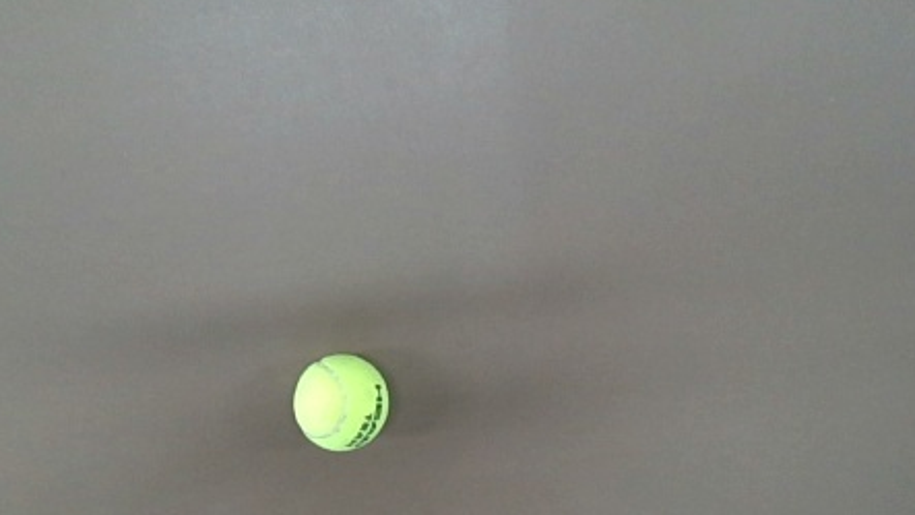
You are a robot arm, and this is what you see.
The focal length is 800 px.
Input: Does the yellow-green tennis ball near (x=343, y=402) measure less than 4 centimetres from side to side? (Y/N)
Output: N.
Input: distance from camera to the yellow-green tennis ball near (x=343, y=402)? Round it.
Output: 53 centimetres.
